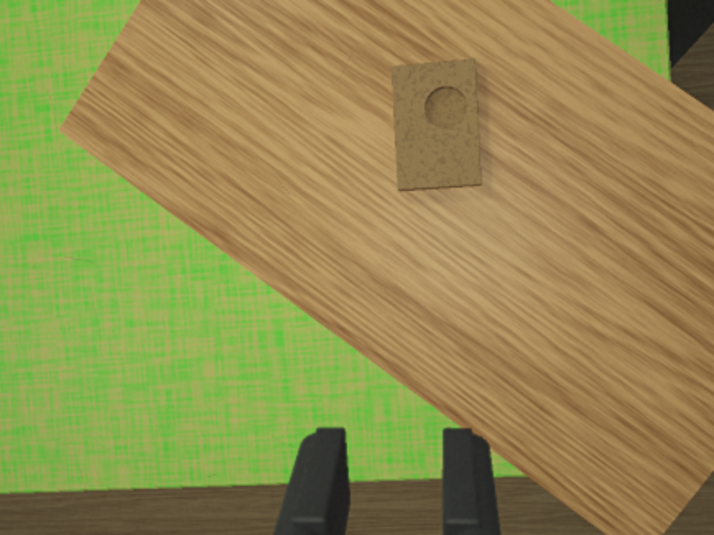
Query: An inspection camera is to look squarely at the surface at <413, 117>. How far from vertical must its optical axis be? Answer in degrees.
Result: 0
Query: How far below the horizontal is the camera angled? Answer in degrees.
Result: 79
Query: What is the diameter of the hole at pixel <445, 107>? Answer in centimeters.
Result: 3
